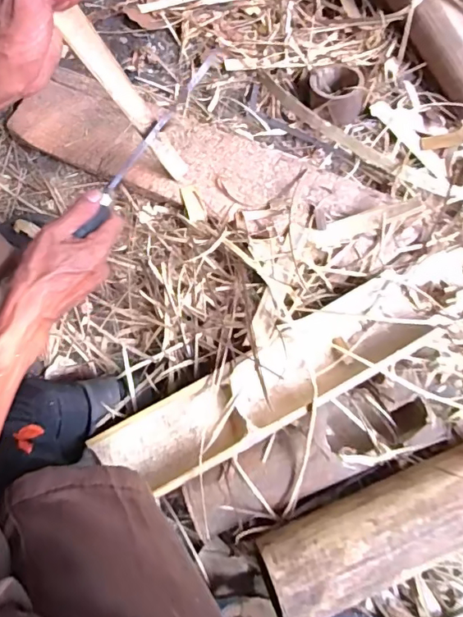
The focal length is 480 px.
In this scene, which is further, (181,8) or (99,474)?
(181,8)

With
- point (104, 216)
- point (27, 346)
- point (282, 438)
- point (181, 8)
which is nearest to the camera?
point (27, 346)

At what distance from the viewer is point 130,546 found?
0.412 meters

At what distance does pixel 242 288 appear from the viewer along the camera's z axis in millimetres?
609

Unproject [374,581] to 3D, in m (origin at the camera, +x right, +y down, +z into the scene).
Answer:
(0.118, 0.230, 0.562)

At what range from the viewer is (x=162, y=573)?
1.329ft

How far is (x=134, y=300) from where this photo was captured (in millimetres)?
632

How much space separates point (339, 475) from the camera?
1.994 ft

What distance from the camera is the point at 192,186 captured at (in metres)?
0.611

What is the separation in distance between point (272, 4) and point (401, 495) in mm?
672

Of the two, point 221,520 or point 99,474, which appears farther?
point 221,520

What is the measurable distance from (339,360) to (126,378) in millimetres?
247

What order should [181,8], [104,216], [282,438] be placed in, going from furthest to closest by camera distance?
[181,8]
[282,438]
[104,216]

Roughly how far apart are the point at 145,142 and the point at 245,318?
243mm

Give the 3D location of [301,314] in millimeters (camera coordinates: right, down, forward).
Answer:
(71, -7, 584)

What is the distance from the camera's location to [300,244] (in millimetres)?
611

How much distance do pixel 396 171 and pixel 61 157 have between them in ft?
1.507

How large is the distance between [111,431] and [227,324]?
0.176 meters

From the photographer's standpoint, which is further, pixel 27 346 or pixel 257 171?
pixel 257 171

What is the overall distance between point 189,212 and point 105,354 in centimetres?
21.3

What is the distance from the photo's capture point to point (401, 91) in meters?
0.702

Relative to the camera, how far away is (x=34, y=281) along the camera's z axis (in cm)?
39.8

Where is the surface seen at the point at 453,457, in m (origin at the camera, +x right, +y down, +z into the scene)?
(0.220, 0.134, 0.620)
